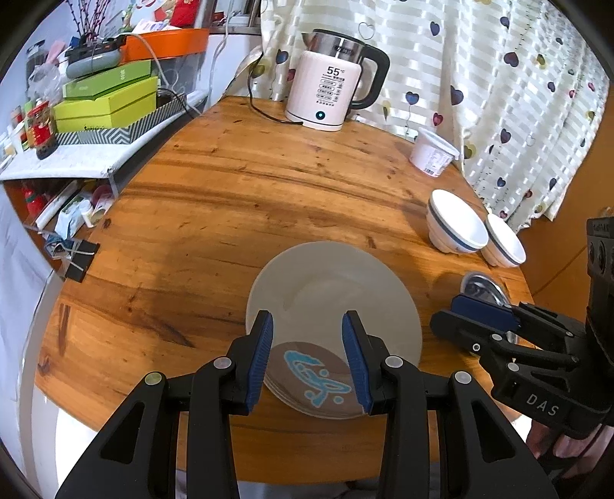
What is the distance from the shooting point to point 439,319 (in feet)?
0.438

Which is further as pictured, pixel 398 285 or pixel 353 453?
pixel 398 285

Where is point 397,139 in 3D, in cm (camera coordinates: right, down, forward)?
(27.9, -35.8, 61.0)

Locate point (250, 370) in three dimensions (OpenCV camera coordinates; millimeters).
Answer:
(-20, 40, 76)

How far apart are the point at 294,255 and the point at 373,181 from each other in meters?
0.262

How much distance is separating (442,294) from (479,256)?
17.2 cm

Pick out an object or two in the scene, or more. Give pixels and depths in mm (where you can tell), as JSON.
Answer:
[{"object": "round wooden table", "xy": [230, 200], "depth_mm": 273}, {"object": "white lidded tub", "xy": [433, 153], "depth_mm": 439}, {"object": "steel bowl", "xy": [479, 288], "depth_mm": 254}, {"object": "electric kettle", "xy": [326, 88], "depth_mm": 403}, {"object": "blue band", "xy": [447, 235]}]

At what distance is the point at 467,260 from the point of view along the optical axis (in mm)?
327

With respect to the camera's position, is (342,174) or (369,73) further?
(369,73)

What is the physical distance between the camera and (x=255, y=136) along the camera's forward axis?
1.282ft

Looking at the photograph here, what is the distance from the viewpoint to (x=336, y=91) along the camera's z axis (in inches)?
16.10

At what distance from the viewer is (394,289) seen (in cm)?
21.0

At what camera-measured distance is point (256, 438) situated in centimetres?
13.5

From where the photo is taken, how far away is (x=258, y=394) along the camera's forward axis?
7.7 cm

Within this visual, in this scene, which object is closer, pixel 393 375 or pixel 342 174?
pixel 393 375

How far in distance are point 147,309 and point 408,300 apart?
23.8cm

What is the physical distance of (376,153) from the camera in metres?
0.474

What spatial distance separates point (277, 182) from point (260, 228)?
93 millimetres
